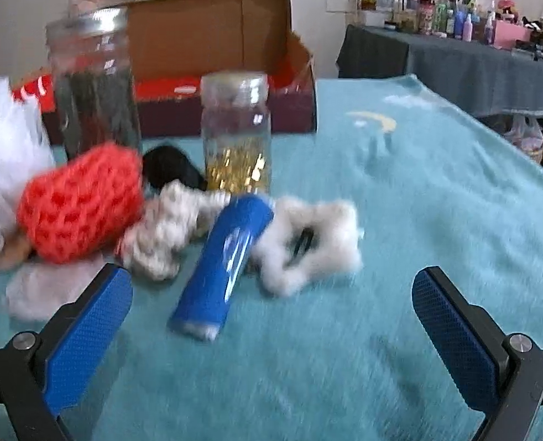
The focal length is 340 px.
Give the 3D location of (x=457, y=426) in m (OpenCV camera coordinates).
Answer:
(0.065, 0.077, 0.093)

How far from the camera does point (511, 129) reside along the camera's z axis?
3.515ft

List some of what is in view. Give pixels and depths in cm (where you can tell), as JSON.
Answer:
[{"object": "tall glass jar", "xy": [97, 90]}, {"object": "blue roll", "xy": [226, 264], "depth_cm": 14.6}, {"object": "open cardboard box", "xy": [218, 57], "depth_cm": 49.5}, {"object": "net ball", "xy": [83, 200]}, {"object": "crumpled tissue", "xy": [47, 289], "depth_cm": 13.9}]

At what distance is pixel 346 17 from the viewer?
126.3 centimetres

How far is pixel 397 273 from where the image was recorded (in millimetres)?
162

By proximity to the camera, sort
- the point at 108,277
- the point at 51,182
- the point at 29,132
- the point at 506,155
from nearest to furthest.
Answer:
the point at 108,277
the point at 51,182
the point at 29,132
the point at 506,155

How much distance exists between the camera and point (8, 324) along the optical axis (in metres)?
0.126

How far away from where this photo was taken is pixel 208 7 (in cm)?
44.6

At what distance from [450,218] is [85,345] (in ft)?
0.669

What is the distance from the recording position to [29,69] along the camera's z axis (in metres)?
1.316

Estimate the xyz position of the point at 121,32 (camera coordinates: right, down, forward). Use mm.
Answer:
(-93, -111, 170)

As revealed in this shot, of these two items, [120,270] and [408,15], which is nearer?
[120,270]

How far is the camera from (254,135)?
19.8cm

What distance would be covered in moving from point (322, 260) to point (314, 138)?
0.583 feet

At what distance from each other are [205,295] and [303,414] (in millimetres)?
62

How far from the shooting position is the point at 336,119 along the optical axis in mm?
349

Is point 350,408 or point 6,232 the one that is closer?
point 350,408

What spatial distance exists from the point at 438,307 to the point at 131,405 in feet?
0.360
